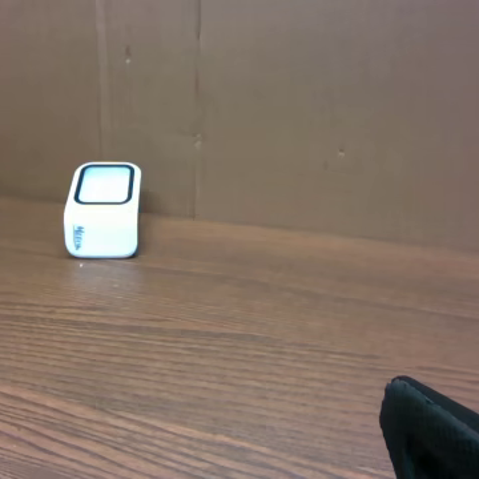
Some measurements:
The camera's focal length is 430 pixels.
Prompt: How far should you strafe to line up with the small white box-shaped plastic scanner? (in metres) A rough figure will do. Reply in plain English.
Response: Roughly 0.09 meters left.

Prompt: Estimate how much forward motion is left before the fingertips come level with the small white box-shaped plastic scanner. (in metres) A rough figure will do. Reply in plain English.
Response: Around 0.42 meters to go.

